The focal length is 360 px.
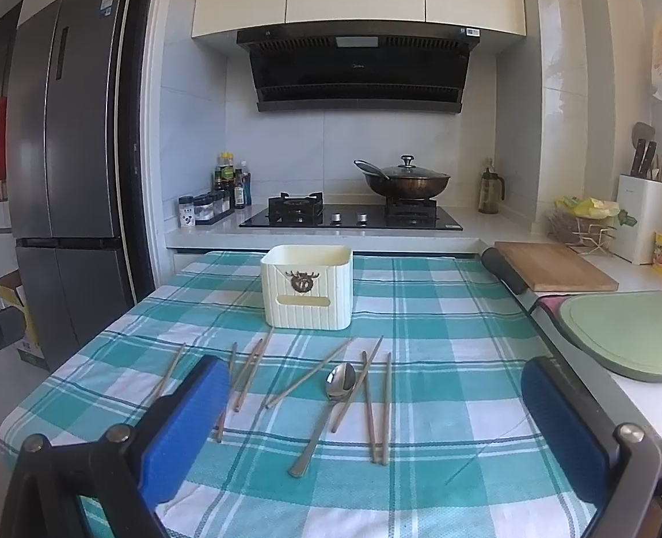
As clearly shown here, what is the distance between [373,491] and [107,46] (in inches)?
55.91

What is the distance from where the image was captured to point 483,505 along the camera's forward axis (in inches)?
10.72

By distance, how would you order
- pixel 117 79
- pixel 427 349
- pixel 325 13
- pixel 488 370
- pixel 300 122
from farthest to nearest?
pixel 300 122
pixel 325 13
pixel 117 79
pixel 427 349
pixel 488 370

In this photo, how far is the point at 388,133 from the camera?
1.482 metres

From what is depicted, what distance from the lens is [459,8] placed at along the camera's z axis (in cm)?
93.9

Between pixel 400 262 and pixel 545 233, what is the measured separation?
54.6 centimetres

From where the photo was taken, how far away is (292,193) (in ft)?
5.319

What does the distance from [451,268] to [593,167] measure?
0.633m

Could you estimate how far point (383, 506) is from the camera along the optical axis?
11.45 inches

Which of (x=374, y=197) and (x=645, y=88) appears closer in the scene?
(x=645, y=88)

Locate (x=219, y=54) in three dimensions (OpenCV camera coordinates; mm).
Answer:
(-535, -952, 1337)

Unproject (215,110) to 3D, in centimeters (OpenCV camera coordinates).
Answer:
(-53.4, -69.0, 140.6)

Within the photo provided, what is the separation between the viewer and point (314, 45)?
1.171 m

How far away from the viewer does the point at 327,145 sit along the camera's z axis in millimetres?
1531

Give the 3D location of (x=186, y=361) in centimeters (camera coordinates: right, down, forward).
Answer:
(-24.5, 15.4, 54.5)

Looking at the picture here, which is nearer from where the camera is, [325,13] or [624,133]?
[624,133]

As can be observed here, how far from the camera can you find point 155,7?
32.01 inches

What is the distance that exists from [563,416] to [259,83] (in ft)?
5.068

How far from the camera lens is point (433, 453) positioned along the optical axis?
0.355 metres

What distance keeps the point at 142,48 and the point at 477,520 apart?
1356 millimetres

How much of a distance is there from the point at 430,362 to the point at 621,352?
301 mm

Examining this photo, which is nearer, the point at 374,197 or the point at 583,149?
the point at 583,149

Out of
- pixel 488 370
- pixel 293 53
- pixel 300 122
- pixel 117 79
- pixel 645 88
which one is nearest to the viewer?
pixel 488 370
